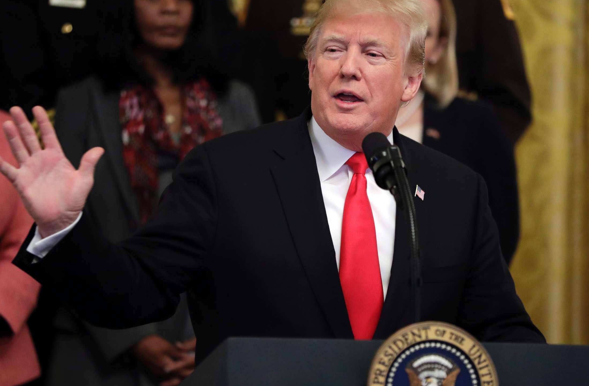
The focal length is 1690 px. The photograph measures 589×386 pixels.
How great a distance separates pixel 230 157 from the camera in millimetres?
3950

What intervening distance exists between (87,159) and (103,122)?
9.78ft

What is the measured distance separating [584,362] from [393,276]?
864 mm

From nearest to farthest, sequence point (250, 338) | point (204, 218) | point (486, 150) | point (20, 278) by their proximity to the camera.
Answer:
point (250, 338)
point (204, 218)
point (20, 278)
point (486, 150)

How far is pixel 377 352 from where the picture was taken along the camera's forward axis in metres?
2.58

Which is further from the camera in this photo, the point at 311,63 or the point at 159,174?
the point at 159,174

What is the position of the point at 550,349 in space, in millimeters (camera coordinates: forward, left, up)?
(2827, -429, -262)

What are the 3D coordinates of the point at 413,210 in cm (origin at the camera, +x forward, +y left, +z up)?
(291, -20, -3)

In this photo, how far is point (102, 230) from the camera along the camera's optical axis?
5.91 metres

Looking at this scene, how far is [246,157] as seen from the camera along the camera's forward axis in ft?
13.0

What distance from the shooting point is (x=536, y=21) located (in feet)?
26.4

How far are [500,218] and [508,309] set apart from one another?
3345mm

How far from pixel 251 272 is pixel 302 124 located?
58 cm

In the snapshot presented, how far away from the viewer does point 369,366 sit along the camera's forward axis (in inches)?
105

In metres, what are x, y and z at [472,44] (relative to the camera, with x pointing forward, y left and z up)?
(7.43, -0.79, 0.65)

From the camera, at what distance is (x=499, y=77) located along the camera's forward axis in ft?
24.7

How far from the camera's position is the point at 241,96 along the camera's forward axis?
6523mm

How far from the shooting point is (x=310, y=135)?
4183mm

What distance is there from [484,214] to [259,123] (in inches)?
96.0

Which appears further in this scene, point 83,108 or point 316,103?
point 83,108

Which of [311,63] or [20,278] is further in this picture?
[20,278]

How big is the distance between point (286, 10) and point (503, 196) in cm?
124

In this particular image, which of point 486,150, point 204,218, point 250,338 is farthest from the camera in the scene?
point 486,150
